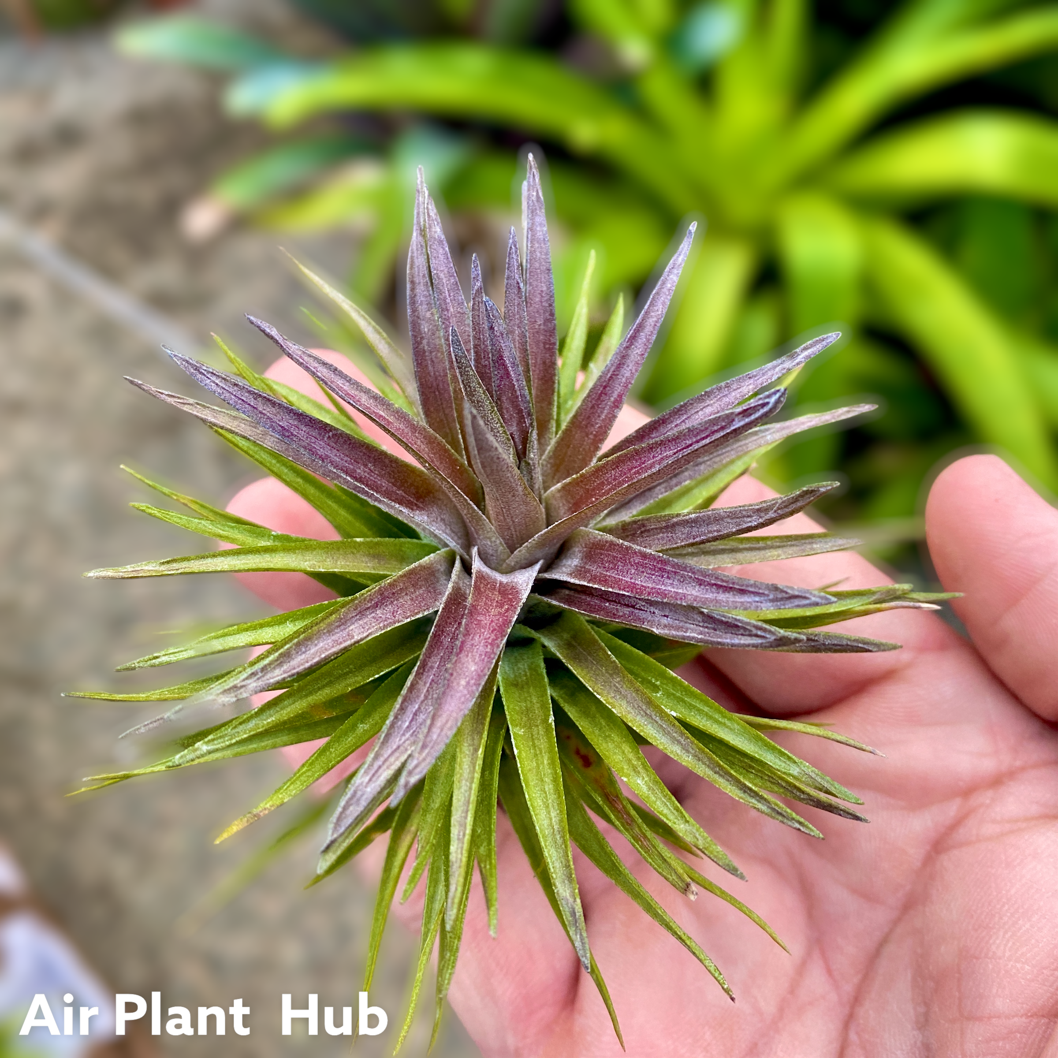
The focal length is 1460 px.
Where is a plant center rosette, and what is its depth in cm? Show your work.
Position in the image: (510, 597)
Edge pixels: (320, 279), (726, 990)
Size in the image = sqrt((726 - 320)**2 + (990 - 279)**2) = 819 px
Real size ~ 9.3 cm
Distance from the camera = focal length * real size / size in the image = 1460 * 9.3 / 819 = 16.6 cm
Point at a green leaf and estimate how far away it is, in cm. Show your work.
Position in the image: (288, 560)
Edge pixels: (88, 572), (434, 550)
Size in the image = sqrt((434 - 88)**2 + (572 - 550)**2) = 347 px
Real size ~ 3.9 cm
Distance from the camera = focal length * real size / size in the image = 1460 * 3.9 / 347 = 16.4 cm
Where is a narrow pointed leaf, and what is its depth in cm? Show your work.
Position in the image: (541, 779)
Edge pixels: (515, 649), (585, 966)
Size in the image = sqrt((585 - 515)**2 + (966 - 649)**2) = 325 px
Real size ~ 3.6 cm
Distance from the camera = focal length * real size / size in the image = 1460 * 3.6 / 325 = 16.2 cm
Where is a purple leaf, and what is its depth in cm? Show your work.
Position in the image: (344, 456)
Edge pixels: (170, 355), (469, 538)
Size in the image = sqrt((469 - 170)**2 + (538 - 355)**2) = 351 px
Real size ~ 3.9 cm
Distance from the camera = focal length * real size / size in the image = 1460 * 3.9 / 351 = 16.2 cm
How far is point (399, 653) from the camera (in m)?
0.17
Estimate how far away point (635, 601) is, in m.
0.16
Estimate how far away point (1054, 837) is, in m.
0.19
